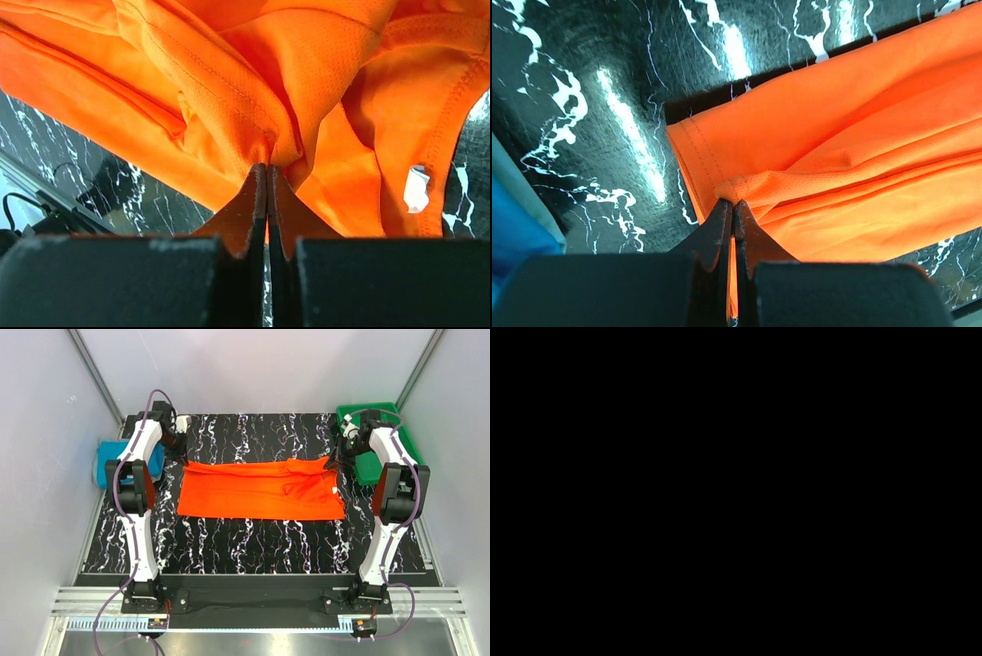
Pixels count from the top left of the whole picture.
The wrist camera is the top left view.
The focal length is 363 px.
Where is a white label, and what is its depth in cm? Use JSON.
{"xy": [418, 189], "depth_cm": 20.2}
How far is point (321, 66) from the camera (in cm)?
14.4
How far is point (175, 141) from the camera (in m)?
0.307
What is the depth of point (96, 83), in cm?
35.1
